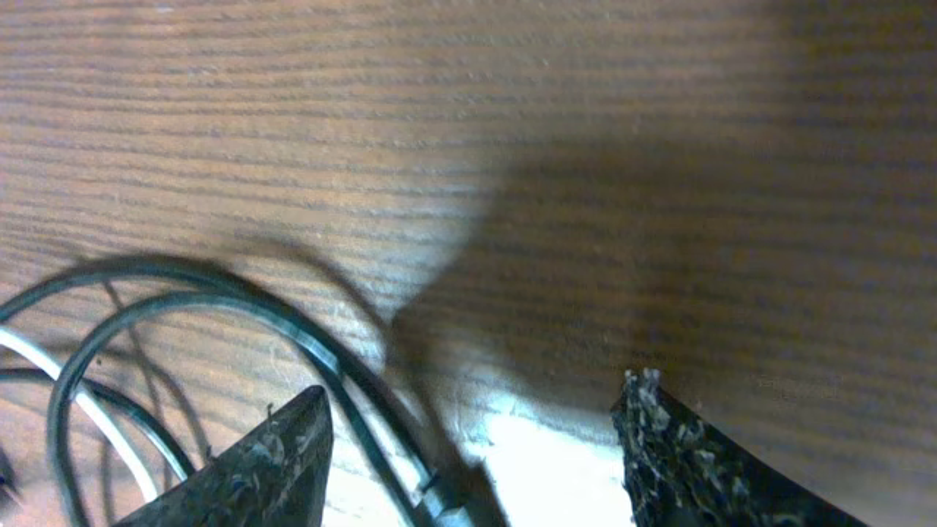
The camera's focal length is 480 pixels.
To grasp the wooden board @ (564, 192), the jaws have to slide right.
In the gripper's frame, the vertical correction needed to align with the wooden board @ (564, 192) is 4cm up.
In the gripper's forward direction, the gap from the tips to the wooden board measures 2cm.
